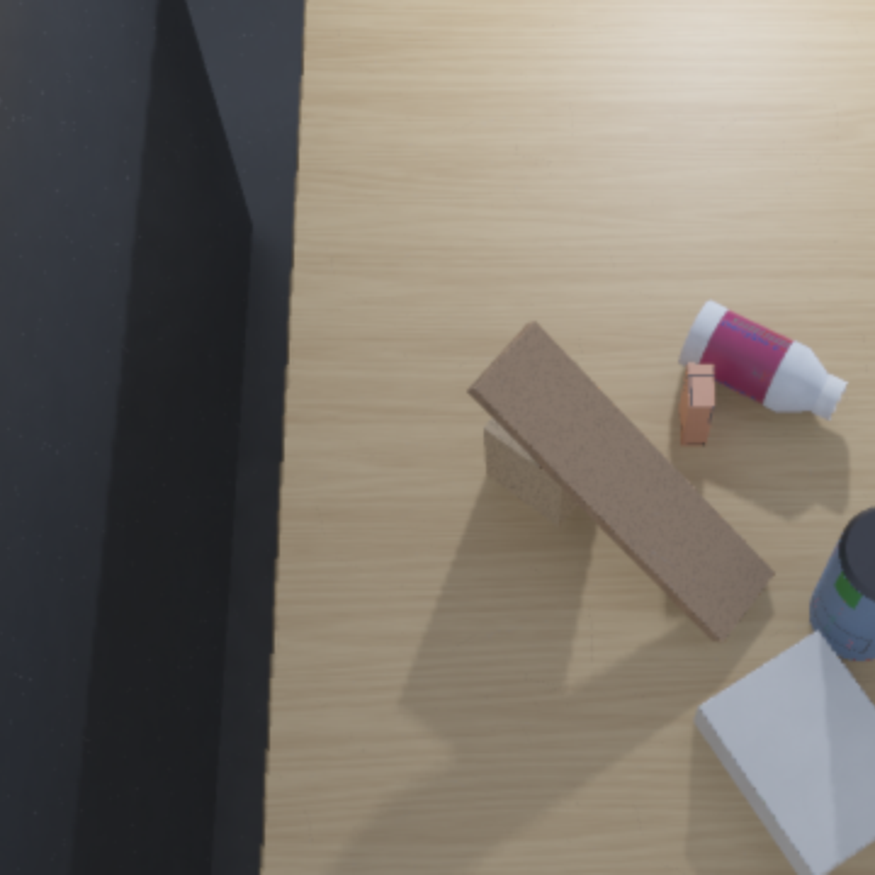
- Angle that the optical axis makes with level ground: 65 degrees
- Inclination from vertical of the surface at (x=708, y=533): 60 degrees
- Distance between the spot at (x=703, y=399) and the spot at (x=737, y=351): 56 mm
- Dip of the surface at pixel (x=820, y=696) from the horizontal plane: 0 degrees
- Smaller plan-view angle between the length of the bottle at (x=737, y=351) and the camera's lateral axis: 31 degrees
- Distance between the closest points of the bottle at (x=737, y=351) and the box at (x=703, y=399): 11 mm
